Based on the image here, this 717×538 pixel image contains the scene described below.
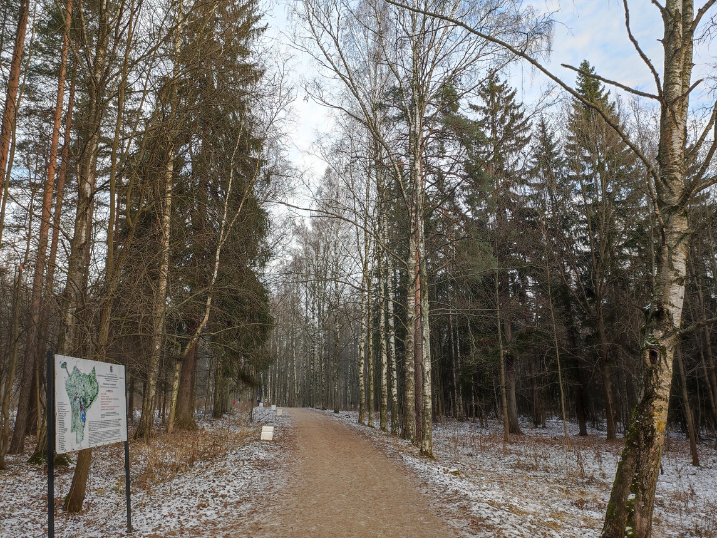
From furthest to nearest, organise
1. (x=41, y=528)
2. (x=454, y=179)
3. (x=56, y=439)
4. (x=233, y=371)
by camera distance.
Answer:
(x=233, y=371) > (x=454, y=179) > (x=41, y=528) > (x=56, y=439)

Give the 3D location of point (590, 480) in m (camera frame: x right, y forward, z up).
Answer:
(5.51, 10.00, -5.01)

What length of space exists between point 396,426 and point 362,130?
1056 cm

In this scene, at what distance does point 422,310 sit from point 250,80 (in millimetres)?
6508

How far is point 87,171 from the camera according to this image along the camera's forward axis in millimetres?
6453

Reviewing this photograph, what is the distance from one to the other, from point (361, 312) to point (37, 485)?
465 inches

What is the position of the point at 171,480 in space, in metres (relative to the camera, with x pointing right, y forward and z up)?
(-3.29, 7.54, -3.72)

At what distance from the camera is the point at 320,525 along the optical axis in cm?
518

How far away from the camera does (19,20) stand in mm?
7559

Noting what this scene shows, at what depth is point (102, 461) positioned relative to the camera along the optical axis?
30.8 ft

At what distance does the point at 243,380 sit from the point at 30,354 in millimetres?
6927

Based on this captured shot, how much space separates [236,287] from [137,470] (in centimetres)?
433

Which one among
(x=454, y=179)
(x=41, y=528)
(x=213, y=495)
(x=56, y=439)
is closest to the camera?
(x=56, y=439)

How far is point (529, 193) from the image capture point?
18.6 metres

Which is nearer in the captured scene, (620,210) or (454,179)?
(454,179)

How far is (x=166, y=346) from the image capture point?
43.4 feet

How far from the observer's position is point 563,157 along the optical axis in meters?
18.8

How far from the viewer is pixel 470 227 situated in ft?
38.7

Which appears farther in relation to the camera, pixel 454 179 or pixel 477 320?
pixel 477 320

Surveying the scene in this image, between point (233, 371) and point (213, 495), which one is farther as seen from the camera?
point (233, 371)

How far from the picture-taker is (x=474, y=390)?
2481 cm

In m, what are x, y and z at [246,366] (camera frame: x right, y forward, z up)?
(-4.41, 16.80, -3.82)

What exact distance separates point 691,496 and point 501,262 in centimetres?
923
